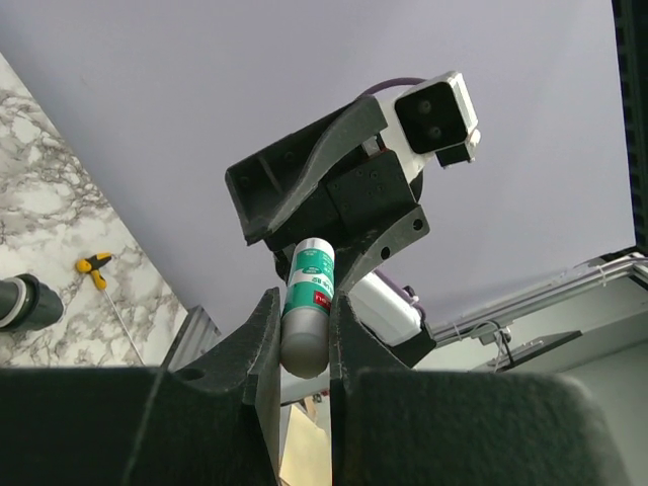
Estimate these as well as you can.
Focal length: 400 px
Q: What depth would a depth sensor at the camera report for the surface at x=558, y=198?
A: Its depth is about 791 millimetres.
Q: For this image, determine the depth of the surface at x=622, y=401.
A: Approximately 3162 millimetres.
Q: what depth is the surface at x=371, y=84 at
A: The surface at x=371, y=84 sits about 701 millimetres away.
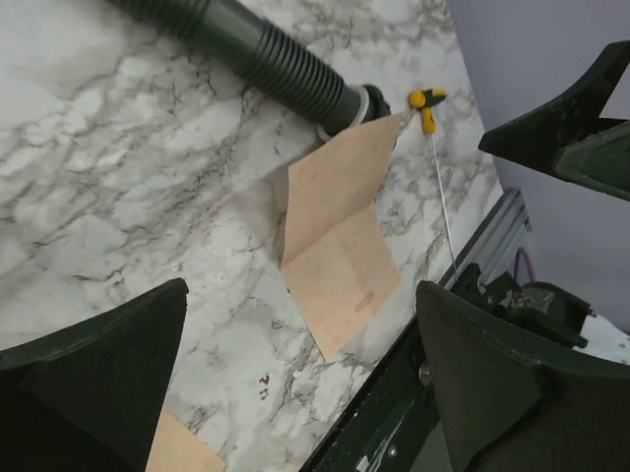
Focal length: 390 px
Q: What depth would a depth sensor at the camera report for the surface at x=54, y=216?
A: Its depth is about 228 millimetres.
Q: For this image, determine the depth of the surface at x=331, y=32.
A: Approximately 390 millimetres.
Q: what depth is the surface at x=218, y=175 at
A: The surface at x=218, y=175 sits about 300 millimetres away.
